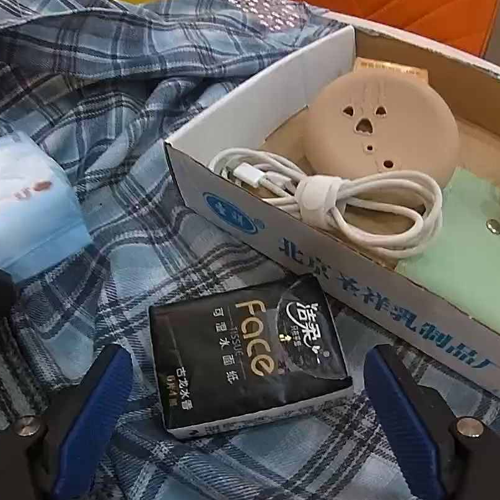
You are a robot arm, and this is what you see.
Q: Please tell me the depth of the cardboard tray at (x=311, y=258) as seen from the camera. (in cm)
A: 14.5
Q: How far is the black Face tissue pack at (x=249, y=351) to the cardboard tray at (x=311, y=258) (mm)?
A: 44
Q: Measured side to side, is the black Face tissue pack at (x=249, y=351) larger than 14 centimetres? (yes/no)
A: no
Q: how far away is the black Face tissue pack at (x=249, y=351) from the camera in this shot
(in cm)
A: 12.5
